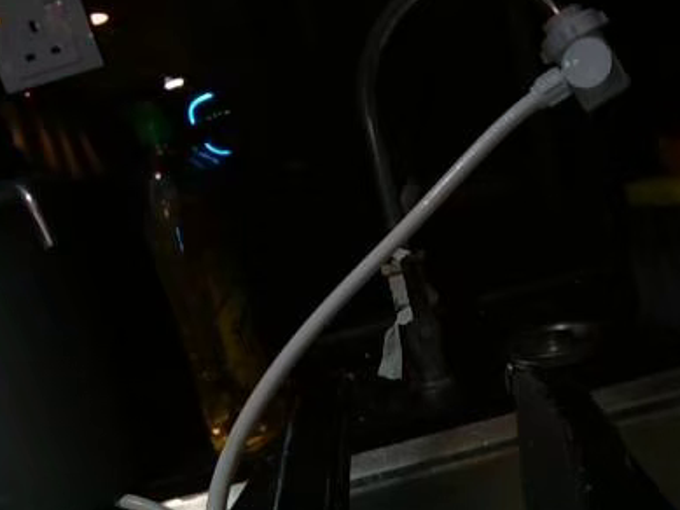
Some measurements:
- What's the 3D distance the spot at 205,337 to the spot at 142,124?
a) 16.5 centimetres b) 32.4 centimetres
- a) 16.5 centimetres
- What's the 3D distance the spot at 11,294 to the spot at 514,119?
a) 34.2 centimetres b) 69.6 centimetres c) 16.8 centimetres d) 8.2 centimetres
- a) 34.2 centimetres
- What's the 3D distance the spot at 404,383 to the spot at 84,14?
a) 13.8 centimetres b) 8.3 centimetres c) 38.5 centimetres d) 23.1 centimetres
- c) 38.5 centimetres
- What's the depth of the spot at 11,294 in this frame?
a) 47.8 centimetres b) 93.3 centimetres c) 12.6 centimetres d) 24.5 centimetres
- a) 47.8 centimetres
